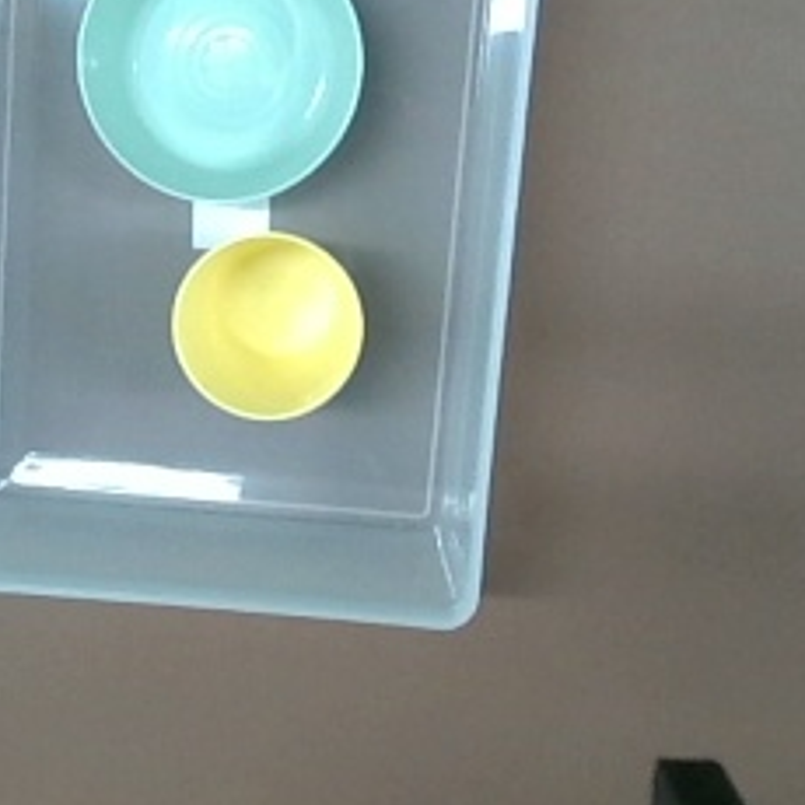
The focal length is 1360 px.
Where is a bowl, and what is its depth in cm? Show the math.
Position in the image: (218, 57)
Endpoints: (78, 59), (362, 59)
Size in pixels = 362 − 78 = 284 px
Physical size ≈ 12.3 cm
Depth = focal length × physical size ÷ size in pixels = 1360 × 12.3 ÷ 284 = 58.9 cm
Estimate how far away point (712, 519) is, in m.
0.649
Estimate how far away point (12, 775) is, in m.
0.674
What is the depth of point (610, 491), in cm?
64.8
